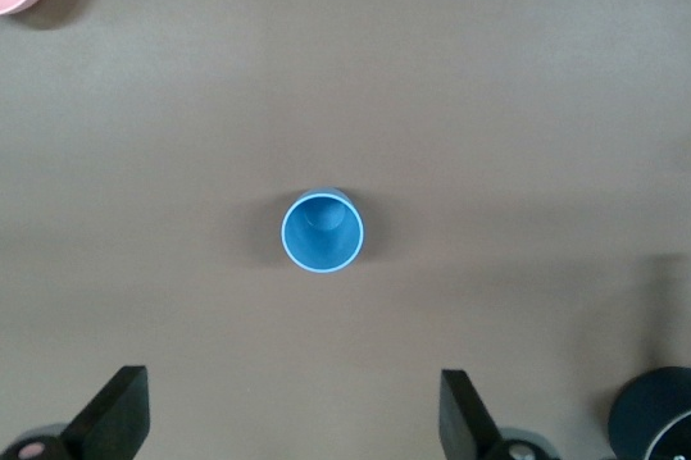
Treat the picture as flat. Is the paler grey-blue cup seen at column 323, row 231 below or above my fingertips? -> In the picture, the paler grey-blue cup seen at column 323, row 231 is above the fingertips.
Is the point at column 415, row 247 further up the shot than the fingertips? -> Yes.
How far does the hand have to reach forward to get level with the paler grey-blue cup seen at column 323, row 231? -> Around 41.2 centimetres forward.
